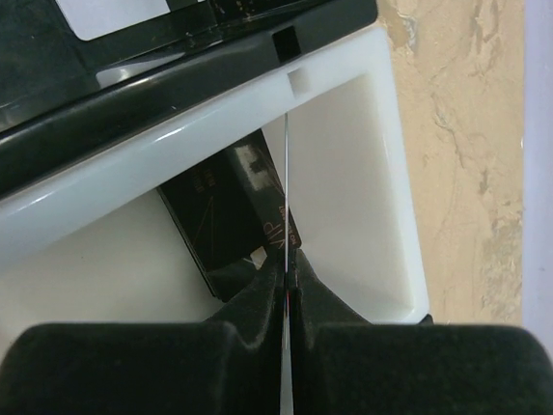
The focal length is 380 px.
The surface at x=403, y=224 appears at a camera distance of 13.6cm.
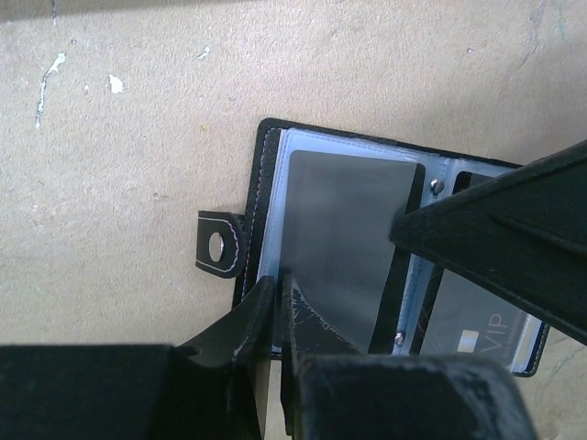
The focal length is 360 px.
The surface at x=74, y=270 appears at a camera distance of 14.5cm.
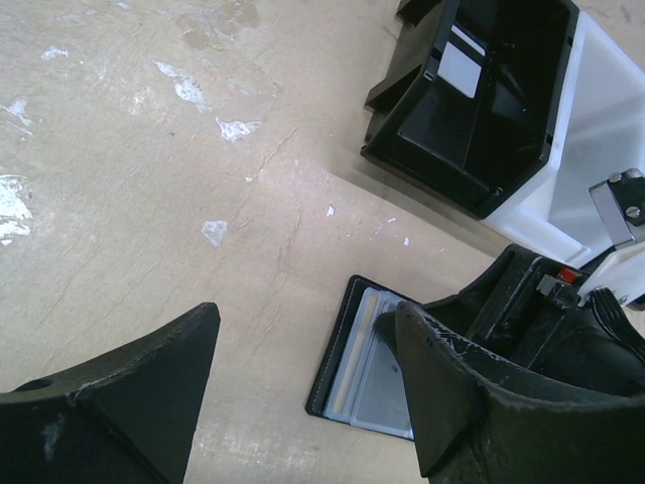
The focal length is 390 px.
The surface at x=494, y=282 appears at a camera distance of 20.3cm.
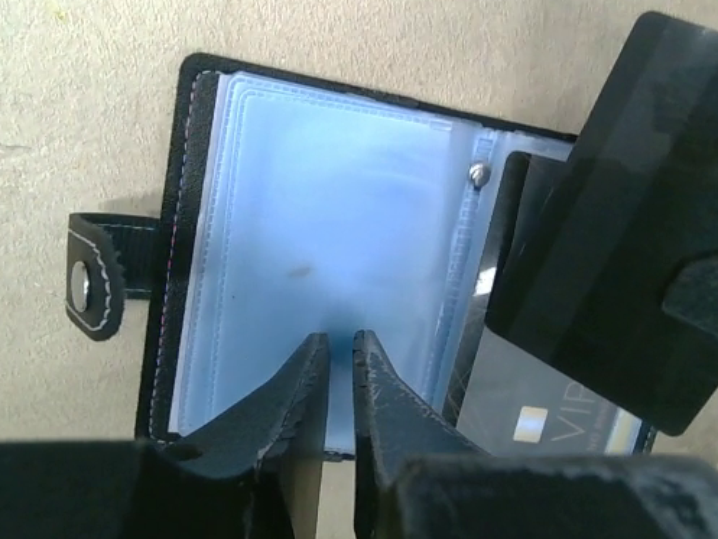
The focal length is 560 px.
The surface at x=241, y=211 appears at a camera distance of 13.5cm.
